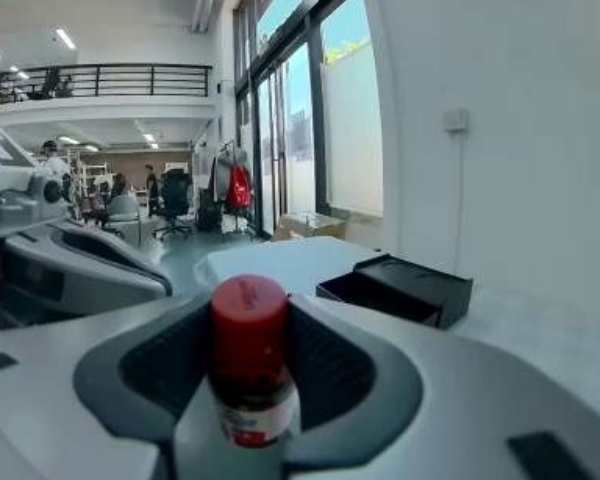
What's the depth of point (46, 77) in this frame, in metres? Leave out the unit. 2.523
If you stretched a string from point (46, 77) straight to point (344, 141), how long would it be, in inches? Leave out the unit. 260.8
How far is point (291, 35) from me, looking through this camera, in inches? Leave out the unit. 76.2
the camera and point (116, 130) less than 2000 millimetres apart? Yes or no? no
